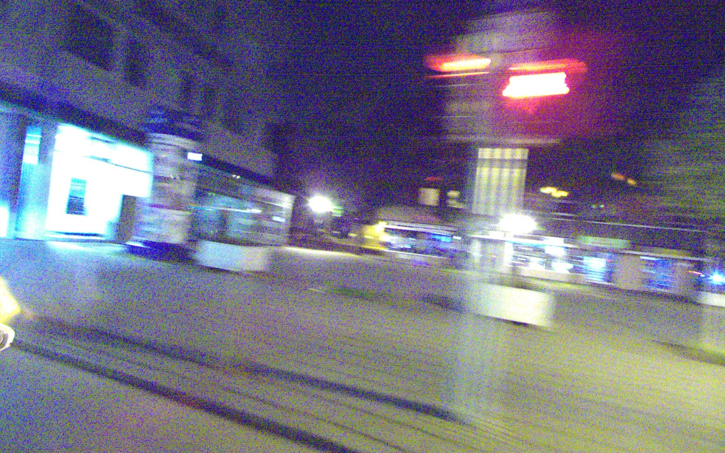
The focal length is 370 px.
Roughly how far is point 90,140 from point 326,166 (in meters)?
12.1

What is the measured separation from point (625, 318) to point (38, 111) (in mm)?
17393

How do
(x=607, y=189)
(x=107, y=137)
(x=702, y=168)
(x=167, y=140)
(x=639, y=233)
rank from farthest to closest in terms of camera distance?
(x=639, y=233) → (x=607, y=189) → (x=107, y=137) → (x=167, y=140) → (x=702, y=168)

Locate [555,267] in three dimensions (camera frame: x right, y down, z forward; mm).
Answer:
(14599, 2237, 28437)

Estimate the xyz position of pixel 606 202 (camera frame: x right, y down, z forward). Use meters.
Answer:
(13.98, -1.90, 21.52)

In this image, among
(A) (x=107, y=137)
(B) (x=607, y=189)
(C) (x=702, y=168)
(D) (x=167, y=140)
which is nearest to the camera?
(C) (x=702, y=168)

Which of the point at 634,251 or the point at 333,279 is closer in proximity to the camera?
the point at 333,279

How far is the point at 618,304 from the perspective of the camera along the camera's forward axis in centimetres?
1495

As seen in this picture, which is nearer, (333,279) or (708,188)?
(708,188)

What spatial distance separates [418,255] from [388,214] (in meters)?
4.17

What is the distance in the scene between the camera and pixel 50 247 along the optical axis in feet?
33.8

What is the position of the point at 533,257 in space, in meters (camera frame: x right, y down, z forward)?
(13.19, 1.55, 28.97)

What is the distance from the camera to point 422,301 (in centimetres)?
912

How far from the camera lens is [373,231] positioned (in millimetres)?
70153

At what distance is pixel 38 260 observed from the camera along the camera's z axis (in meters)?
7.94

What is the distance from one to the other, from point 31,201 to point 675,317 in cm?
2120

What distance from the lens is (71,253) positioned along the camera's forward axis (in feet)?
31.5

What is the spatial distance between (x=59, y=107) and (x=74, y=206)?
10.6 ft

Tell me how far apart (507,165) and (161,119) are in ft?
33.7

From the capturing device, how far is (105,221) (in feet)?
42.7

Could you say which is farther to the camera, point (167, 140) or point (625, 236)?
point (625, 236)

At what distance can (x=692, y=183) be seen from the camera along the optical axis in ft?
21.8

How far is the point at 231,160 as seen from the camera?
1792 centimetres
